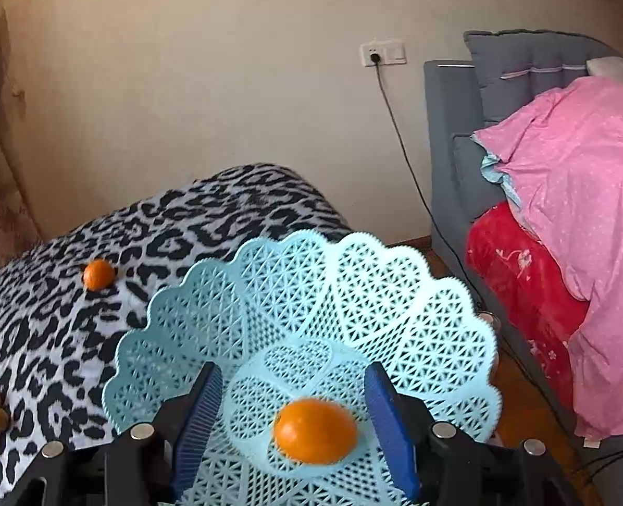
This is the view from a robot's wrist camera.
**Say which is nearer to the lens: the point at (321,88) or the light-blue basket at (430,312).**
The light-blue basket at (430,312).

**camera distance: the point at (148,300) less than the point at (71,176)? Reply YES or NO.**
YES.

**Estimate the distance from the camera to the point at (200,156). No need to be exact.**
Approx. 109 cm.

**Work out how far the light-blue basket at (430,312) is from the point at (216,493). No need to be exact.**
Approx. 16 cm.

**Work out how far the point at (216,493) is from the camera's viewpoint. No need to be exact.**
Approx. 13 cm.

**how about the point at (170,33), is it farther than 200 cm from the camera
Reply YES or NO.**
NO.

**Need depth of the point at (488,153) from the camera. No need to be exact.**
Approx. 95 cm.

